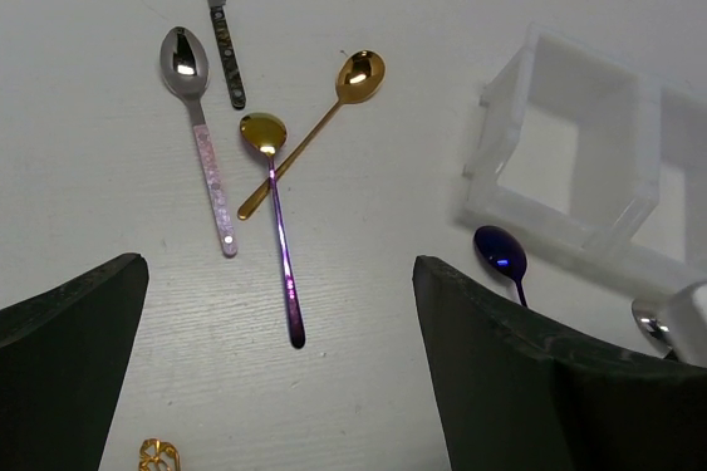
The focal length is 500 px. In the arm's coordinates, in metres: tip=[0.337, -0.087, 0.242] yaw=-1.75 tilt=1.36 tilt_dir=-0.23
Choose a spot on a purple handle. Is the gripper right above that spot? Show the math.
Purple handle: at (293, 303)
Going straight down, the gripper lands at: (225, 377)
Offset right in the picture ≈ 0.048 m
Offset up in the picture ≈ 0.055 m
Picture right, in the arm's axes = (cos(yaw), sin(yaw)) = (cos(-1.75), sin(-1.75)) = (-0.178, -0.984)
Picture up, in the arm's axes = (-sin(yaw), cos(yaw)) = (0.984, -0.178)
Move = offset right · picture right + offset up · picture up = 0.048 · (-0.178, -0.984) + 0.055 · (0.984, -0.178) = (0.046, -0.057) m
New position = tip + move = (0.337, -0.087) + (0.046, -0.057) = (0.383, -0.144) m
Length of the move = √(0.046² + (-0.057)²) = 0.073 m
Lined up (within 0.02 m)? 0.073 ≥ 0.02, so no
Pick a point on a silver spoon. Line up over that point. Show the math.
Silver spoon: at (183, 60)
Going straight down, the gripper lands at: (225, 377)
Offset right in the picture ≈ -0.055 m
Offset up in the picture ≈ 0.256 m
Picture right, in the arm's axes = (cos(yaw), sin(yaw)) = (cos(-1.75), sin(-1.75)) = (-0.178, -0.984)
Picture up, in the arm's axes = (-sin(yaw), cos(yaw)) = (0.984, -0.178)
Move = offset right · picture right + offset up · picture up = -0.055 · (-0.178, -0.984) + 0.256 · (0.984, -0.178) = (0.262, 0.009) m
New position = tip + move = (0.337, -0.087) + (0.262, 0.009) = (0.599, -0.078) m
Length of the move = √(0.262² + 0.009²) = 0.262 m
Lined up before moving (within 0.02 m)? 0.262 ≥ 0.02, so no
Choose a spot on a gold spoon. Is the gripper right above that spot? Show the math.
Gold spoon: at (359, 79)
Going straight down, the gripper lands at: (225, 377)
Offset right in the picture ≈ 0.105 m
Offset up in the picture ≈ 0.263 m
Picture right, in the arm's axes = (cos(yaw), sin(yaw)) = (cos(-1.75), sin(-1.75)) = (-0.178, -0.984)
Picture up, in the arm's axes = (-sin(yaw), cos(yaw)) = (0.984, -0.178)
Move = offset right · picture right + offset up · picture up = 0.105 · (-0.178, -0.984) + 0.263 · (0.984, -0.178) = (0.240, -0.150) m
New position = tip + move = (0.337, -0.087) + (0.240, -0.150) = (0.577, -0.237) m
Length of the move = √(0.240² + (-0.150)²) = 0.283 m
Lined up (within 0.02 m)? 0.283 ≥ 0.02, so no
